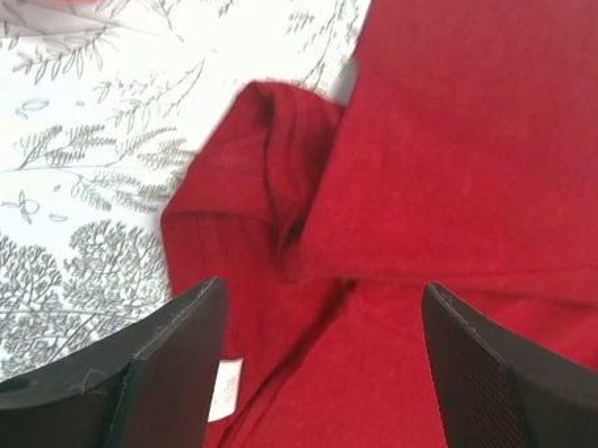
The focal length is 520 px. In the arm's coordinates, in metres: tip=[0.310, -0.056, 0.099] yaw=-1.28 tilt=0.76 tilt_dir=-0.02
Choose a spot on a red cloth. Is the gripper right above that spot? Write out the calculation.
Red cloth: pixel (500, 154)
Where the gripper would land: (272, 244)
Offset right in the picture ≈ 0.109 m
Offset up in the picture ≈ 0.038 m
Picture right, in the arm's axes = (cos(yaw), sin(yaw)) = (cos(-1.28), sin(-1.28)) = (0.287, -0.958)
Picture up, in the arm's axes = (-sin(yaw), cos(yaw)) = (0.958, 0.287)
Move = offset right × picture right + offset up × picture up = 0.109 × (0.287, -0.958) + 0.038 × (0.958, 0.287) = (0.068, -0.094) m
Target = tip + move = (0.310, -0.056) + (0.068, -0.094) = (0.378, -0.150) m
Length of the move = √(0.068² + (-0.094)²) = 0.116 m
Lined up (within 0.02 m)? 0.116 ≥ 0.02, so no
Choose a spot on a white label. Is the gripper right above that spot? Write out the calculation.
White label: pixel (225, 396)
Where the gripper would land: (272, 244)
Offset right in the picture ≈ -0.021 m
Offset up in the picture ≈ -0.068 m
Picture right, in the arm's axes = (cos(yaw), sin(yaw)) = (cos(-1.28), sin(-1.28)) = (0.287, -0.958)
Picture up, in the arm's axes = (-sin(yaw), cos(yaw)) = (0.958, 0.287)
Move = offset right × picture right + offset up × picture up = -0.021 × (0.287, -0.958) + (-0.068) × (0.958, 0.287) = (-0.071, 0.001) m
Target = tip + move = (0.310, -0.056) + (-0.071, 0.001) = (0.239, -0.055) m
Length of the move = √((-0.071)² + 0.001²) = 0.071 m
Lined up (within 0.02 m)? 0.071 ≥ 0.02, so no
